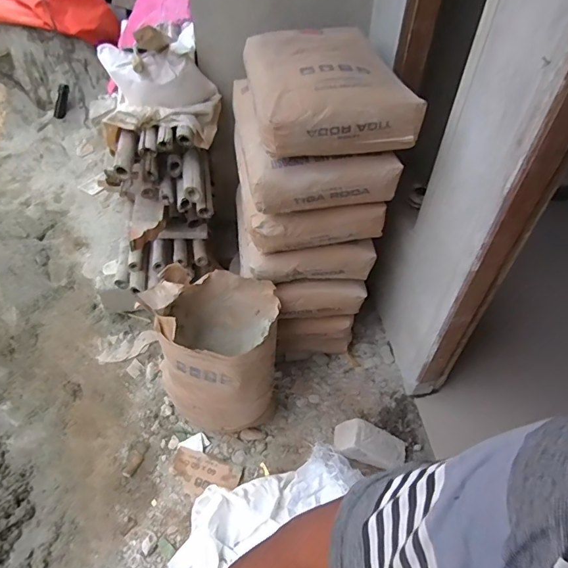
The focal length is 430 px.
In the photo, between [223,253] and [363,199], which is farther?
[223,253]

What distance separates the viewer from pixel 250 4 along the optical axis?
53.80 inches

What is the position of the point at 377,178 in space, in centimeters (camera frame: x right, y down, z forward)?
(22.4, -25.2, 103.6)

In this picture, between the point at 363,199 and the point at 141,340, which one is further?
the point at 141,340

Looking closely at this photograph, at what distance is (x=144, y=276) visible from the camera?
152.2 centimetres

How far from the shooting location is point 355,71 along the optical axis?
3.251 feet

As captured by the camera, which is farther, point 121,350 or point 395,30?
point 121,350

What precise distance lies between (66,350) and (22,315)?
241mm

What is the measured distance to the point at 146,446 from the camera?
1452 millimetres

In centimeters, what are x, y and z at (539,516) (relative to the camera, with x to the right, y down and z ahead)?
(10.8, 9.8, 18.5)

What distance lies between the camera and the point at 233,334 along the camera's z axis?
1.352 meters

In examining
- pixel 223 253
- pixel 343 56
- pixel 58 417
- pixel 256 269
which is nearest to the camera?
pixel 343 56

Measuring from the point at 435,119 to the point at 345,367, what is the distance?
0.904 metres

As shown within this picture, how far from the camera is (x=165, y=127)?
53.58 inches

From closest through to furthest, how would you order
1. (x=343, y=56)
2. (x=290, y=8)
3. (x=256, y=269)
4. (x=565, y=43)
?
(x=565, y=43), (x=343, y=56), (x=256, y=269), (x=290, y=8)

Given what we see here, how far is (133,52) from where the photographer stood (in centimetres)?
135.6

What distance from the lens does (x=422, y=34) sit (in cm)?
126.2

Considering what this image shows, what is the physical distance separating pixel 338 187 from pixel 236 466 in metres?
0.900

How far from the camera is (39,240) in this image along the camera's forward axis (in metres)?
2.084

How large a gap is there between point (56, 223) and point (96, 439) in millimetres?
1195

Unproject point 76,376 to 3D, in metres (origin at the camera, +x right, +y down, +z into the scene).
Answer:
(-0.787, 0.351, 1.649)

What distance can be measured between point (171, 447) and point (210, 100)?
115.9cm

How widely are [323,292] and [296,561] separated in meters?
1.002
